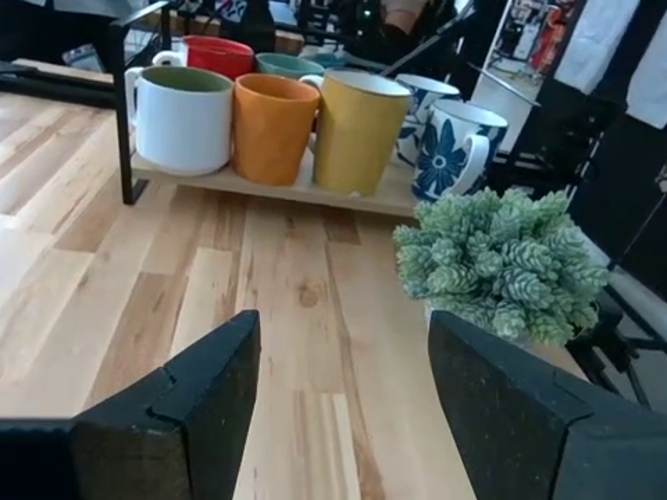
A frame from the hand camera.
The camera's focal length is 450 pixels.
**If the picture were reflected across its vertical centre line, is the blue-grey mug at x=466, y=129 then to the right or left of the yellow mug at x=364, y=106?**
Left

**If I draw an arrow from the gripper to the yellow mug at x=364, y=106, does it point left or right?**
Right

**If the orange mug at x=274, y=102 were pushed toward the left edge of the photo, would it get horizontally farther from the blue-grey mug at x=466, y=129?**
Yes

